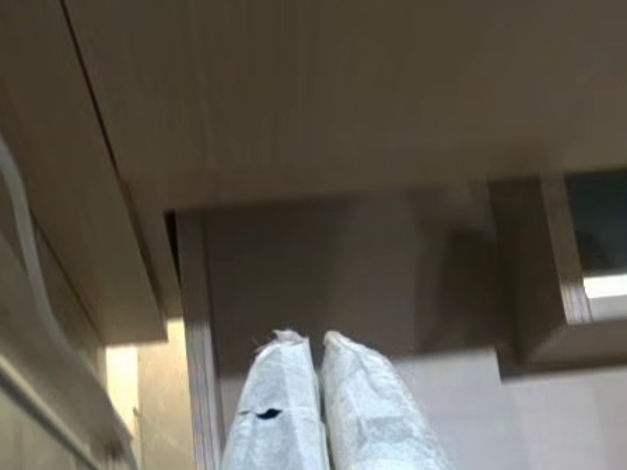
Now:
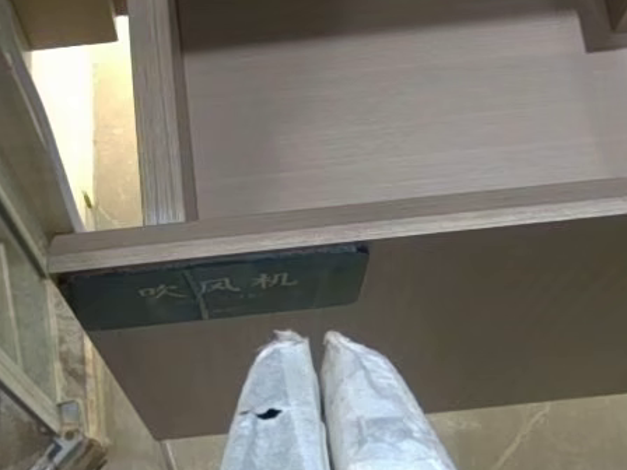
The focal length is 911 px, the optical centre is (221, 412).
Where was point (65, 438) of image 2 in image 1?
out of view
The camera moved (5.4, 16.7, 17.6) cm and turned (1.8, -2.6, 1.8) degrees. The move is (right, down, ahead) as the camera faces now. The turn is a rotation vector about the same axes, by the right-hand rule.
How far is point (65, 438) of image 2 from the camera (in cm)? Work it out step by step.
Match in image 1: out of view, so can't triangulate
Depth ≈ 54.8 cm
